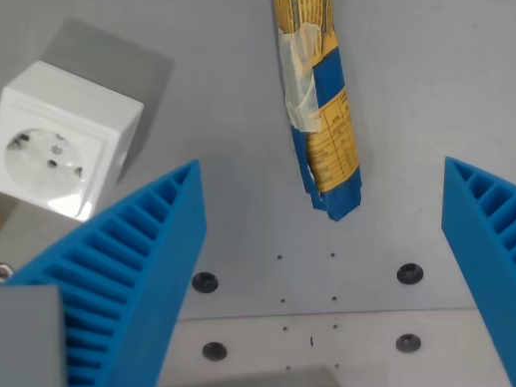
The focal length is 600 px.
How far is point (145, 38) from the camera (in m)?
0.342
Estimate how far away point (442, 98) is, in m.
0.358
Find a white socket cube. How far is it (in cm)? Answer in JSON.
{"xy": [61, 136], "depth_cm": 31.7}
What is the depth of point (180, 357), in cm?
44.1
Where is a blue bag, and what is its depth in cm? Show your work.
Location: (316, 86)
Opposite edges: (283, 85), (342, 75)
Size in the image = sqrt((342 - 283)**2 + (85 - 75)**2) = 60 px
Real size ~ 3.4 cm
Depth = focal length * real size / size in the image = 600 * 3.4 / 60 = 34.0 cm
